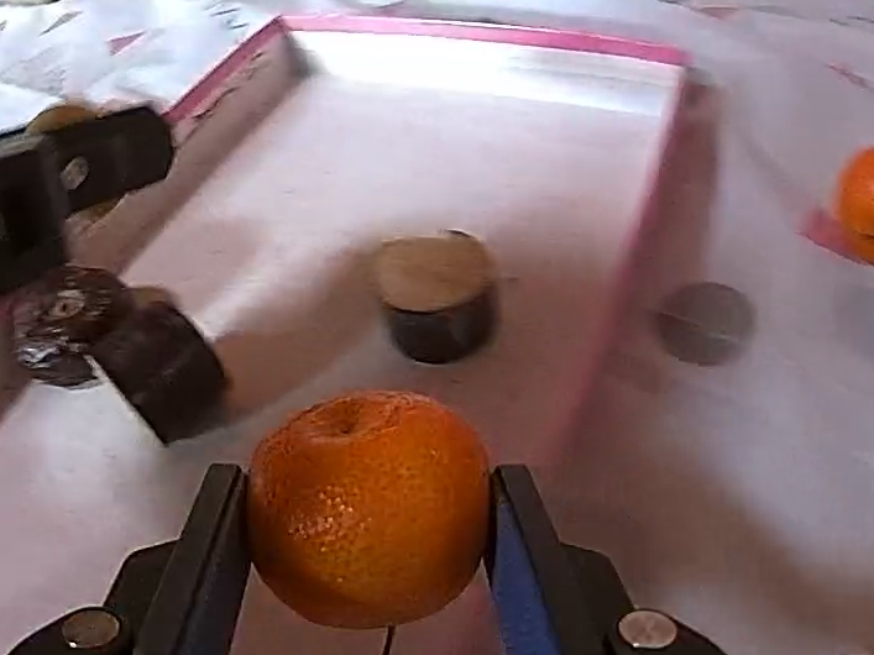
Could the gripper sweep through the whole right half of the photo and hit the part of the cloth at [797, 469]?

yes

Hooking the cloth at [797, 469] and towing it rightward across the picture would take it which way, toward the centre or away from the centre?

away from the centre

